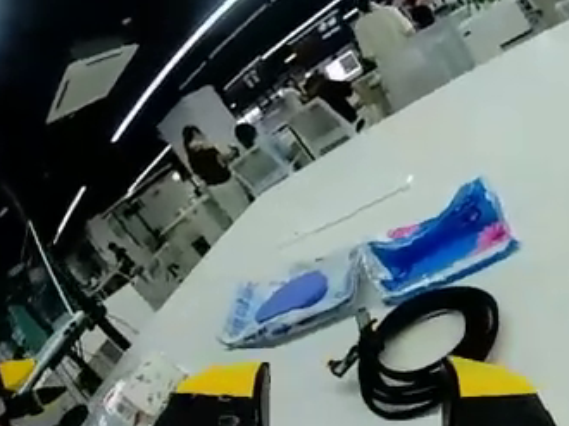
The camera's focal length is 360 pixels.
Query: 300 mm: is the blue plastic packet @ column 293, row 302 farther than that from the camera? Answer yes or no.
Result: yes
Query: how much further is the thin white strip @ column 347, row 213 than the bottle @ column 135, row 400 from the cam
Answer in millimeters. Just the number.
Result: 182
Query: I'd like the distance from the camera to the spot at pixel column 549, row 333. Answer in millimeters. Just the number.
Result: 164
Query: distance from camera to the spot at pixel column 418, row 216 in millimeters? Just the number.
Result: 410
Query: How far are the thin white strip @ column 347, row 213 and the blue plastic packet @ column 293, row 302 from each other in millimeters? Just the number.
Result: 226
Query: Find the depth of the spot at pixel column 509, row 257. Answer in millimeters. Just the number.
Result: 243
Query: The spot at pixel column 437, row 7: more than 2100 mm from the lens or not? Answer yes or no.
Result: yes
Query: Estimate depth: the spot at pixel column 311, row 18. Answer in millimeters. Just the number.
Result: 5246
